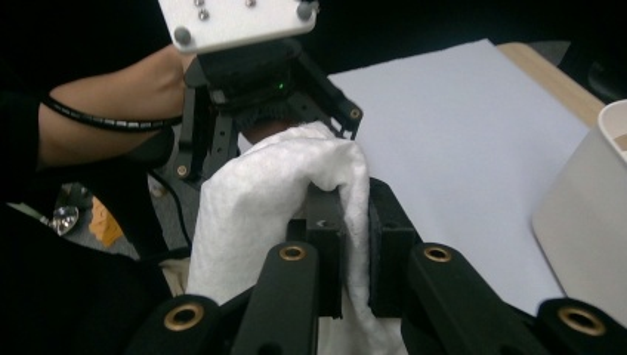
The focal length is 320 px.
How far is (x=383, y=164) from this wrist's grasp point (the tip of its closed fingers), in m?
0.327

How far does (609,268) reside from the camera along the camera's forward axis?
0.243 m

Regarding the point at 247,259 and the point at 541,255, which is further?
the point at 541,255

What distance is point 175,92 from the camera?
30.8 centimetres

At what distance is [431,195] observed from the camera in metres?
0.388

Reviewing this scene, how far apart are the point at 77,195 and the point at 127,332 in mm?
1251

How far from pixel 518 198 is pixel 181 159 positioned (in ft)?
1.211

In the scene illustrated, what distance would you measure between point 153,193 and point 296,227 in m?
1.353

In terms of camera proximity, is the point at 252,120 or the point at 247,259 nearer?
the point at 247,259

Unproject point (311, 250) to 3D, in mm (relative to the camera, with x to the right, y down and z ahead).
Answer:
(0, 16, 70)

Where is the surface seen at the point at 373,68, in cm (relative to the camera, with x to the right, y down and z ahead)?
(10.7, -19.3, 57.0)

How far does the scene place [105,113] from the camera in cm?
32.5

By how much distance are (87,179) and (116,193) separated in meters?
0.057

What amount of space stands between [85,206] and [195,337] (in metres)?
1.538

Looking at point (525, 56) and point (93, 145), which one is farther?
point (525, 56)

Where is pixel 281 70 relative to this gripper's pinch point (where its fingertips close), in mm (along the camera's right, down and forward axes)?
(-27, -67, 69)

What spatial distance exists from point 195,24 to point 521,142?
437 mm

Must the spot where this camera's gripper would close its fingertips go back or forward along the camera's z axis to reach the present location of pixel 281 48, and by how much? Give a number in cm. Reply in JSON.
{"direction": "forward", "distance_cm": 6.3}

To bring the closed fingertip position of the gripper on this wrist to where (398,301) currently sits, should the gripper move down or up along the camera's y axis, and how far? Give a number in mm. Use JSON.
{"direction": "down", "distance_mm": 24}

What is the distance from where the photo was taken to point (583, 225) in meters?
0.264

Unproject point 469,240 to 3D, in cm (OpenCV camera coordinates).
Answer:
(16.9, 6.8, 34.6)

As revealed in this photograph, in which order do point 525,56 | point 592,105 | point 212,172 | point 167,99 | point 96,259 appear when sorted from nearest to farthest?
1. point 212,172
2. point 167,99
3. point 96,259
4. point 592,105
5. point 525,56

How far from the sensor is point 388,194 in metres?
0.092

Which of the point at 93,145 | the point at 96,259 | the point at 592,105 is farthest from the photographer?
the point at 592,105

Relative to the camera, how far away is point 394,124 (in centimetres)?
47.3

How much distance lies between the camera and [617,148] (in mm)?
220

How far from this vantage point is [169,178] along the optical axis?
1.369 meters
